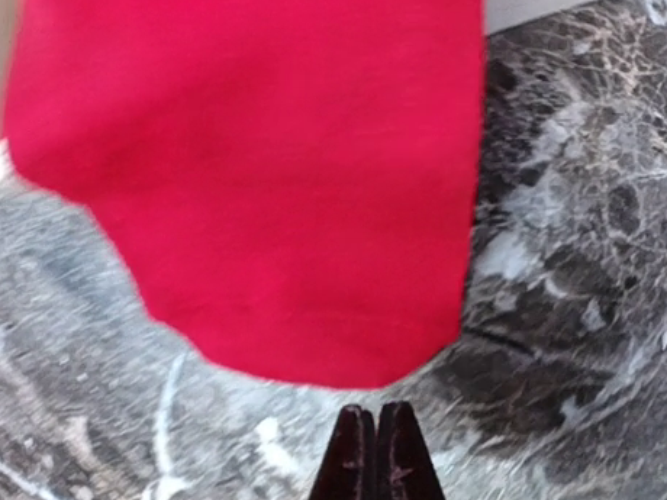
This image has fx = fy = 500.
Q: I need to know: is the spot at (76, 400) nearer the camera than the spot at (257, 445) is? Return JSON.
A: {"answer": false}
